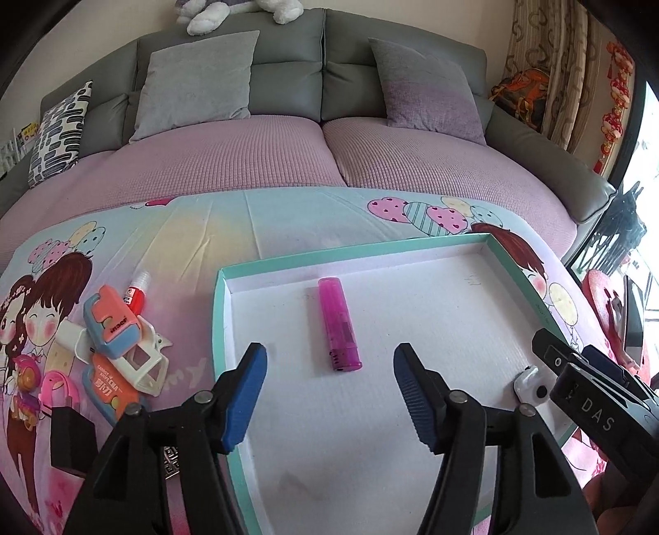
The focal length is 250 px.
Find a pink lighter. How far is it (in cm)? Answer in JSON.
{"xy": [338, 325], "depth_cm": 18.5}
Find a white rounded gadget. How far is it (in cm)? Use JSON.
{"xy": [529, 382], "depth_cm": 15.5}
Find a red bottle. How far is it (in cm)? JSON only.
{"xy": [136, 292], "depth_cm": 18.2}
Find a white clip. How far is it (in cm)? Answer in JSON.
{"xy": [139, 363], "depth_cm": 13.9}
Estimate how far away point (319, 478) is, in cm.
12.3
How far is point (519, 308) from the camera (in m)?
0.22
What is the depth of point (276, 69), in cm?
62.5
